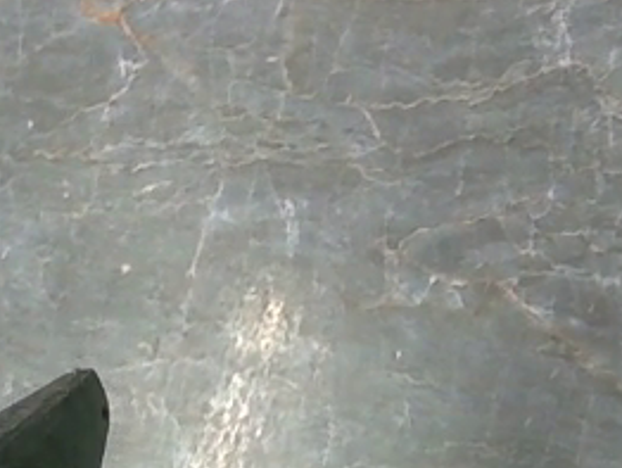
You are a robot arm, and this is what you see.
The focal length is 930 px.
Point (345, 462) is at a depth of 27.8 centimetres.
Point (238, 115) sits 30.6 centimetres from the camera.
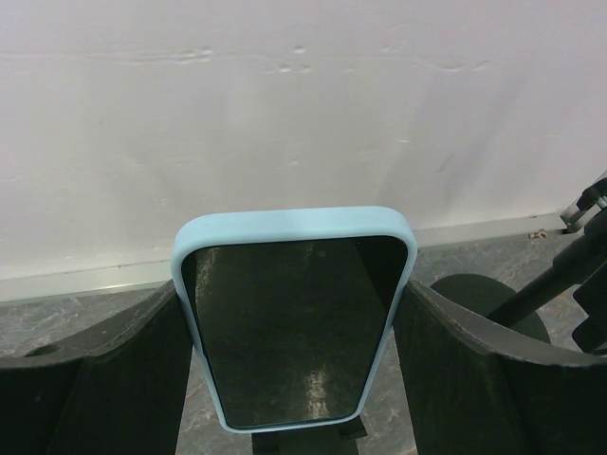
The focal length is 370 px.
Point (33, 247) is at a depth of 29.0 centimetres.
Point (95, 220) sits 28.6 centimetres from the camera.
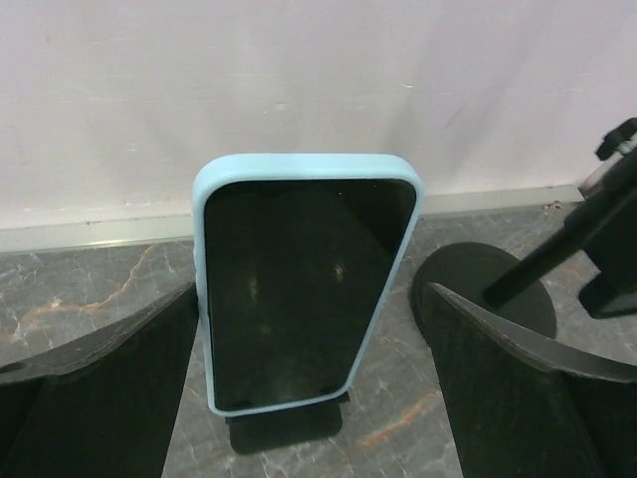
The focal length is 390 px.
Point (115, 248) is at a depth of 29.7 centimetres.
Point (326, 76) sits 25.1 centimetres from the camera.
